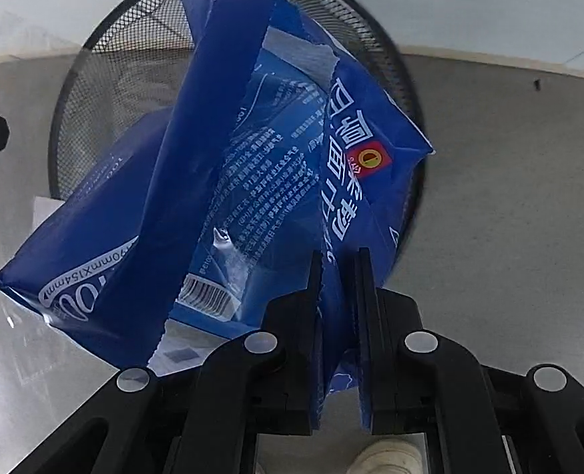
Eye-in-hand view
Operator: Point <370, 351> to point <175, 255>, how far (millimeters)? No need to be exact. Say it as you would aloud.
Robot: Fifty-two millimetres
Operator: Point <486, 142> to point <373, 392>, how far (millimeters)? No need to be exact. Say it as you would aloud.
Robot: Four hundred thirty-nine millimetres
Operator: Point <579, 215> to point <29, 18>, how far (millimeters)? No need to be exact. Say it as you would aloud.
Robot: Seven hundred ten millimetres
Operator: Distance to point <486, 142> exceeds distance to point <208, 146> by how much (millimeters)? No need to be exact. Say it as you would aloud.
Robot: Three hundred thirty-four millimetres
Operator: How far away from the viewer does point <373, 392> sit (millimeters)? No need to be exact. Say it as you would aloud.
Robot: Seventy millimetres
